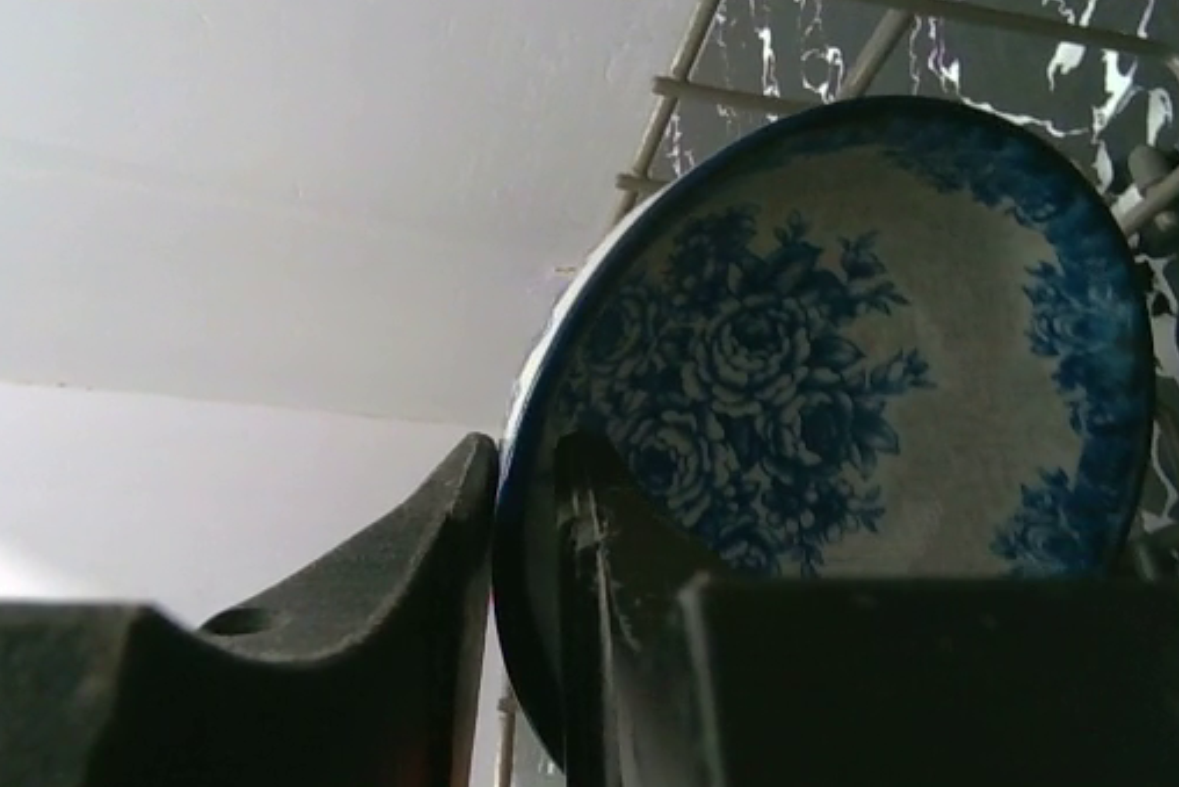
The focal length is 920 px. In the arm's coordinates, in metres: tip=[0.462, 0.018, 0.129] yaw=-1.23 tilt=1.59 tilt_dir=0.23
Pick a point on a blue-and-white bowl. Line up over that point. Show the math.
Blue-and-white bowl: at (859, 349)
Going straight down, the gripper lands at: (784, 479)
Error right in the image ≈ 0.017 m
Error up in the image ≈ 0.017 m
Image right, in the arm's axes = (cos(yaw), sin(yaw)) = (cos(-1.23), sin(-1.23)) = (0.334, -0.942)
Image up, in the arm's axes = (-sin(yaw), cos(yaw)) = (0.942, 0.334)
Move = error right × image right + error up × image up = 0.017 × (0.334, -0.942) + 0.017 × (0.942, 0.334) = (0.022, -0.010) m
New position = tip + move = (0.462, 0.018) + (0.022, -0.010) = (0.484, 0.008) m
Length of the move = √(0.022² + (-0.010)²) = 0.024 m
Already lined up (within 0.02 m)? 0.024 ≥ 0.02, so no
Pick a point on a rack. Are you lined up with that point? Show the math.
Rack: at (1163, 179)
Going straight down, the gripper lands at: (784, 479)
Error right in the image ≈ 0.045 m
Error up in the image ≈ 0.044 m
Image right, in the arm's axes = (cos(yaw), sin(yaw)) = (cos(-1.23), sin(-1.23)) = (0.334, -0.942)
Image up, in the arm's axes = (-sin(yaw), cos(yaw)) = (0.942, 0.334)
Move = error right × image right + error up × image up = 0.045 × (0.334, -0.942) + 0.044 × (0.942, 0.334) = (0.056, -0.028) m
New position = tip + move = (0.462, 0.018) + (0.056, -0.028) = (0.518, -0.010) m
Length of the move = √(0.056² + (-0.028)²) = 0.063 m
Lined up (within 0.02 m)? 0.063 ≥ 0.02, so no
